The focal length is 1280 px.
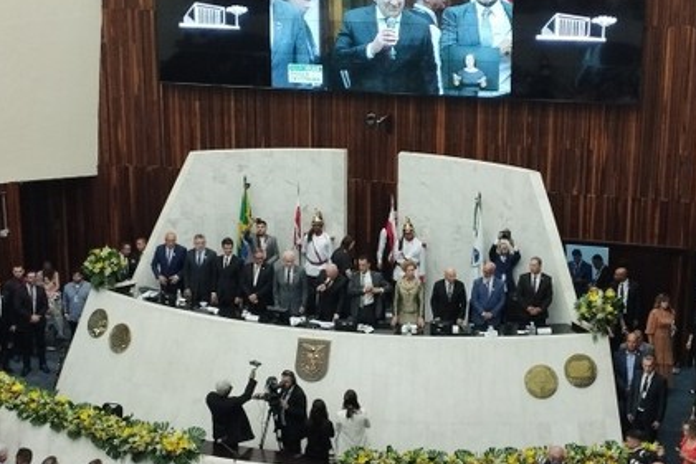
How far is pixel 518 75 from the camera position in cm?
1758

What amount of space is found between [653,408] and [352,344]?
134 inches

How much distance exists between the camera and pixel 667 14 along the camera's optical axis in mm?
17068

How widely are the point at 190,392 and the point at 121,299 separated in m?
1.74

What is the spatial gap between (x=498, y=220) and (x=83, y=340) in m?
5.48

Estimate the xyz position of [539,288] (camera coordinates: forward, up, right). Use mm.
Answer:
(15338, -675, 2302)

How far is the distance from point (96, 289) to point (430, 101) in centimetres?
548

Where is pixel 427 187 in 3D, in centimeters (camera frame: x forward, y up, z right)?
(1734, 60, 108)

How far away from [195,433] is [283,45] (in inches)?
268

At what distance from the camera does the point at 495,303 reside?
50.6 feet

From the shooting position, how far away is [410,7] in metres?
17.8

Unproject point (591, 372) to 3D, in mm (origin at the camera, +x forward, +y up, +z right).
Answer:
(14294, -1571, 2717)

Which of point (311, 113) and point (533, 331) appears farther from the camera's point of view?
point (311, 113)

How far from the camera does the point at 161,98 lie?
64.6 feet

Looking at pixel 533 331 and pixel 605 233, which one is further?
pixel 605 233

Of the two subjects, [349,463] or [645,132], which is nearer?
[349,463]

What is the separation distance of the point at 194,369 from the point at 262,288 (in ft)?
5.64

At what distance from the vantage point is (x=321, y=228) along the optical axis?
1698 cm

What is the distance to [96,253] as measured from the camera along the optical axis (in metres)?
16.2

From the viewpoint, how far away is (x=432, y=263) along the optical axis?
17428mm

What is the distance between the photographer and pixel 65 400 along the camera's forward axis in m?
14.4
